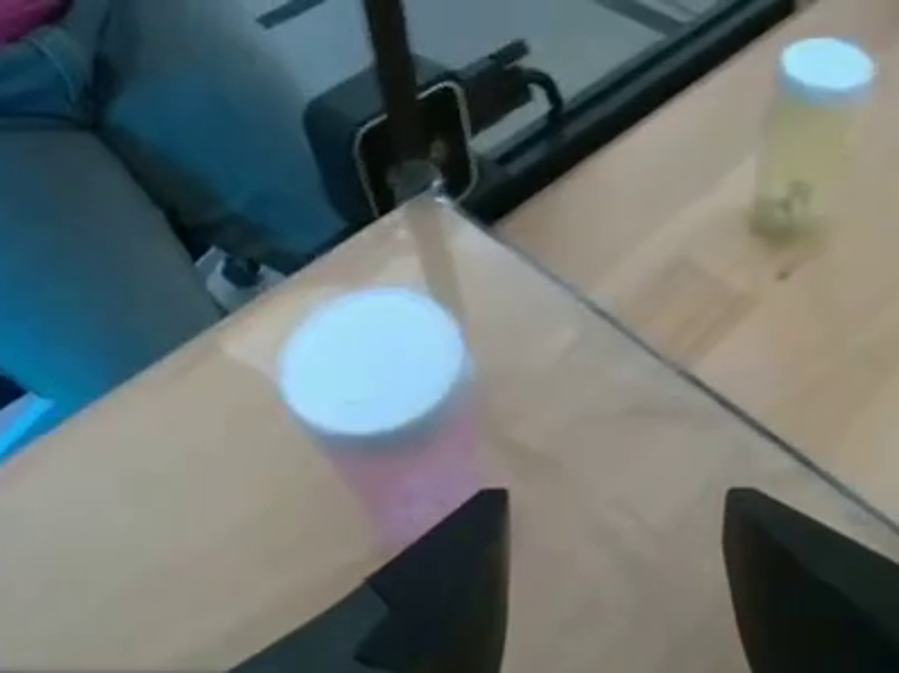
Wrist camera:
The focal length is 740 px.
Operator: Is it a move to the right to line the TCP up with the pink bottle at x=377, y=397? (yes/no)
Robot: no
